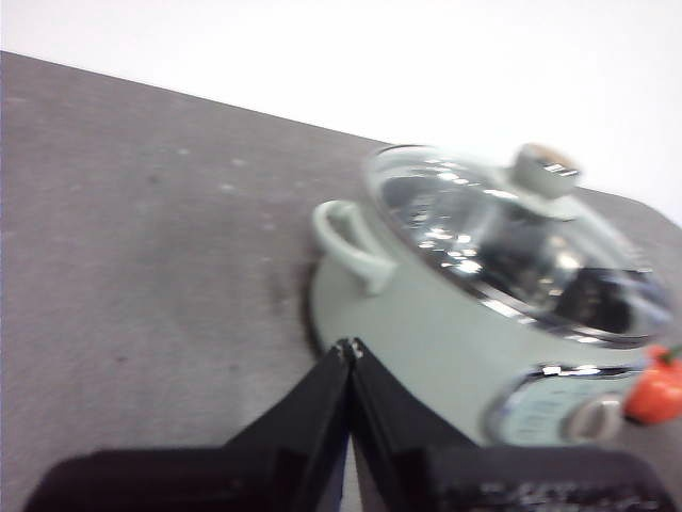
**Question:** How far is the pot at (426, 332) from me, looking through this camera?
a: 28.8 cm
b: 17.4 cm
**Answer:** a

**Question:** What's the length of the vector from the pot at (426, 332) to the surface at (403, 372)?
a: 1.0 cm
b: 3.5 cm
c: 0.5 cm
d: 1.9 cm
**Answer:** b

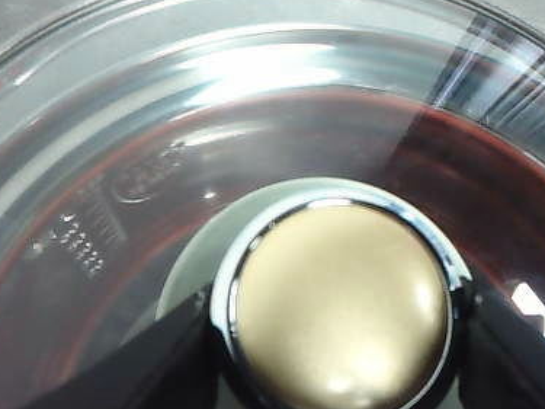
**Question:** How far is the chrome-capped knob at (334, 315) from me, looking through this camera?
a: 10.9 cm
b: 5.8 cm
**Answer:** a

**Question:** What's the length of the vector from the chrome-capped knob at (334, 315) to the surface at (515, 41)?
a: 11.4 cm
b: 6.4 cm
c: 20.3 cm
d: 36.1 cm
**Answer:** a

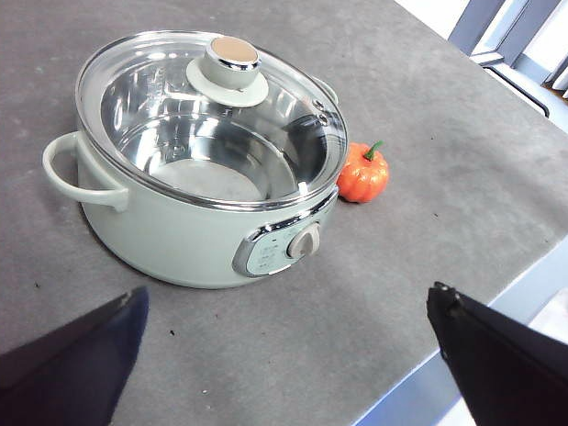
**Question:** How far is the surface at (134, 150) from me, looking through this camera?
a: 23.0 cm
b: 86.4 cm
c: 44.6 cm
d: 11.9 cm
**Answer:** c

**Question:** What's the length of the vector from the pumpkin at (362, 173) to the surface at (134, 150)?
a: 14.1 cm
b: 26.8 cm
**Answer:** b

